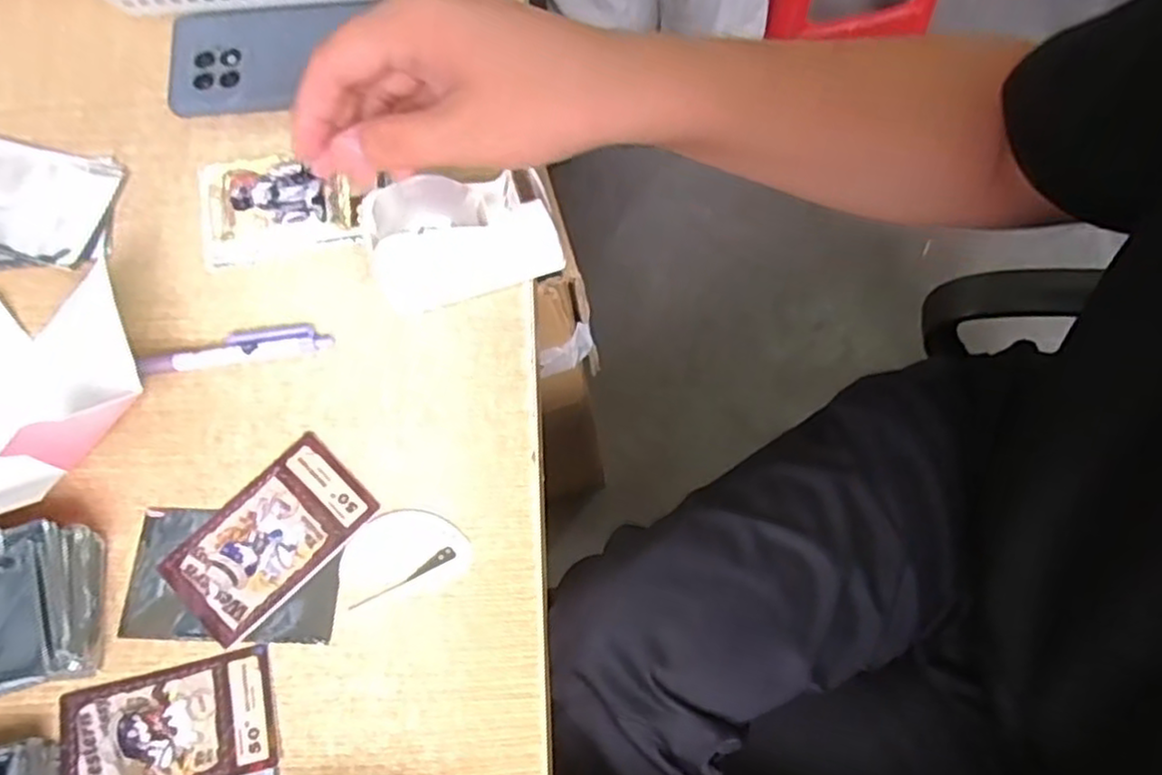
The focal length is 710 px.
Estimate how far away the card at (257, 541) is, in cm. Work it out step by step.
Opposite edges: (193, 613), (347, 468)
Actual size across the view ≈ 12.0 cm
Apparent size = √((347 − 193)² + (613 − 468)²) = 212 px
Distance from the camera = focal length × actual size / apparent size = 710 × 12.0 / 212 = 40.2 cm
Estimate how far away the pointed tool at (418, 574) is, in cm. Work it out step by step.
Opposite edges: (347, 609), (455, 550)
Actual size across the view ≈ 6.9 cm
Apparent size = √((455 − 347)² + (609 − 550)²) = 123 px
Distance from the camera = focal length × actual size / apparent size = 710 × 6.9 / 123 = 39.8 cm
